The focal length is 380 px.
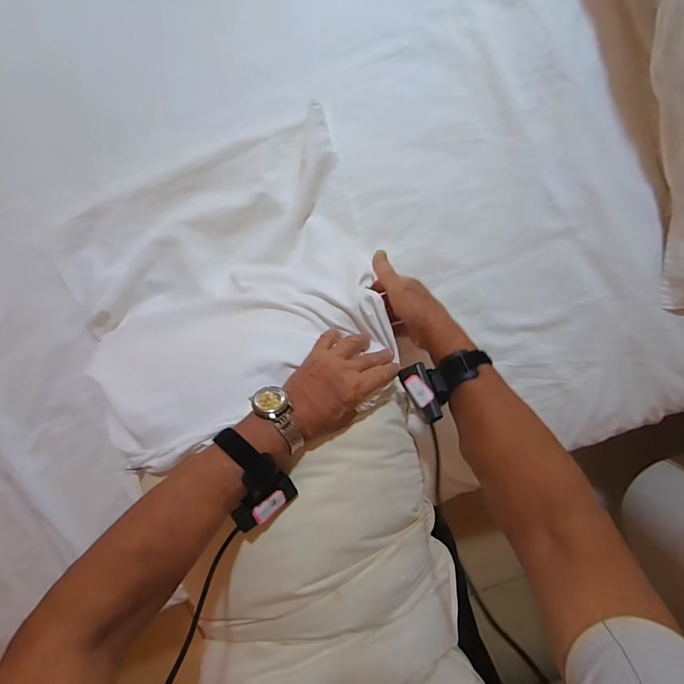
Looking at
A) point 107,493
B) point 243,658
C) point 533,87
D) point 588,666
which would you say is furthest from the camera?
point 107,493

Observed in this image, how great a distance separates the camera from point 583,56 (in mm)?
525

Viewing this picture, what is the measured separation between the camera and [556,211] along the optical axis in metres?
0.558

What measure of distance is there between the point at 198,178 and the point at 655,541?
990 mm

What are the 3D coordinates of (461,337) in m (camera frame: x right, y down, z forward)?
(0.139, -0.005, 0.440)

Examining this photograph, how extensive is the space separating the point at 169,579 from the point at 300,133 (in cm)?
57.1

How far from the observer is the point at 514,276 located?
1.892ft

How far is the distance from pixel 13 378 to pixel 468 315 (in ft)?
2.527

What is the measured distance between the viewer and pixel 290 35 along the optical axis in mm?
578

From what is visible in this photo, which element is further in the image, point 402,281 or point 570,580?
point 402,281

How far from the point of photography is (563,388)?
579 mm

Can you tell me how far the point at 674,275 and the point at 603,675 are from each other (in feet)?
1.767

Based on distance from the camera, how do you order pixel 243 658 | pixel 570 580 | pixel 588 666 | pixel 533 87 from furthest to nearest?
pixel 533 87, pixel 243 658, pixel 570 580, pixel 588 666

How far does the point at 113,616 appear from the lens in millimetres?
285

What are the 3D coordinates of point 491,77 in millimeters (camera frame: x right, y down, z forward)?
(220, -389, 557)

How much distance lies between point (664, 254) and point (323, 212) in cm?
50.3

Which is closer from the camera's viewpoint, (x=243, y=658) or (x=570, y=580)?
(x=570, y=580)

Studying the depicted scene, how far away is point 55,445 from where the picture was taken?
2.124 feet

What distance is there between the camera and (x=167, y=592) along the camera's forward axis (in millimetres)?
326

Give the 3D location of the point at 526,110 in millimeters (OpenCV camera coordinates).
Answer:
(270, -338, 553)

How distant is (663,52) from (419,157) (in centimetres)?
31.0

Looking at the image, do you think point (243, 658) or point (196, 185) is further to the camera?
point (196, 185)

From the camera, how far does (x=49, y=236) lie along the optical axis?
2.125ft
